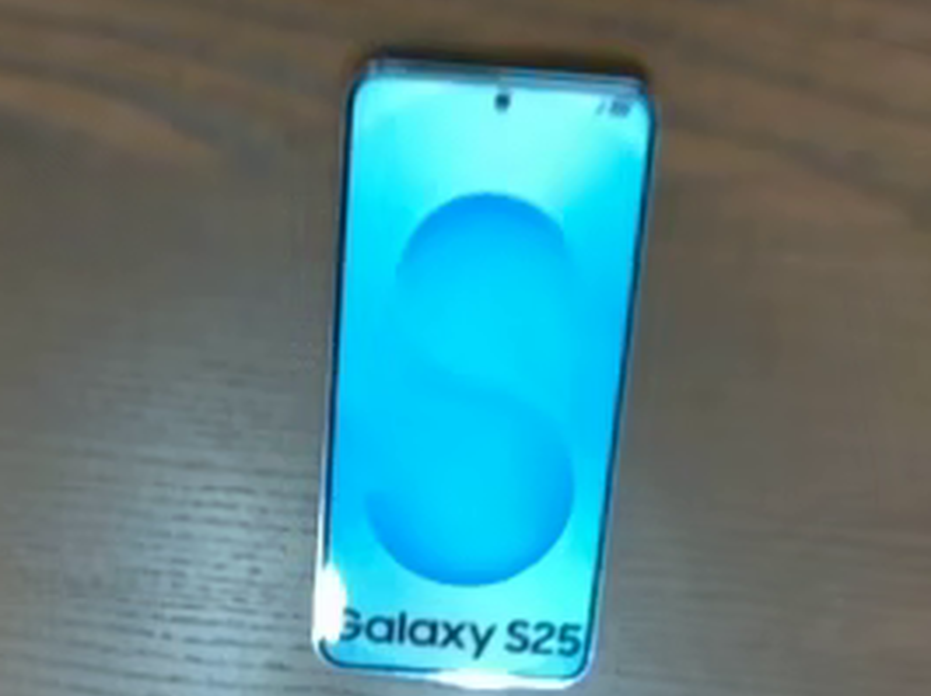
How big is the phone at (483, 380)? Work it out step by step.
True size ~ 14.8 cm
Edges: (462, 683), (505, 66)
Size in the image = sqrt((505 - 462)**2 + (683 - 66)**2) = 618 px
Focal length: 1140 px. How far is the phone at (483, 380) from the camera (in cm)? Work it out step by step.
Distance = focal length * true size / size in the image = 1140 * 14.8 / 618 = 27.3 cm
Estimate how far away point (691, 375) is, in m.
0.276
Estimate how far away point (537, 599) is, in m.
0.282
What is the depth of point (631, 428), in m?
0.279
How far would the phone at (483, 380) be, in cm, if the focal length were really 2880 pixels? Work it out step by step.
Distance = focal length * true size / size in the image = 2880 * 14.8 / 618 = 69.0 cm
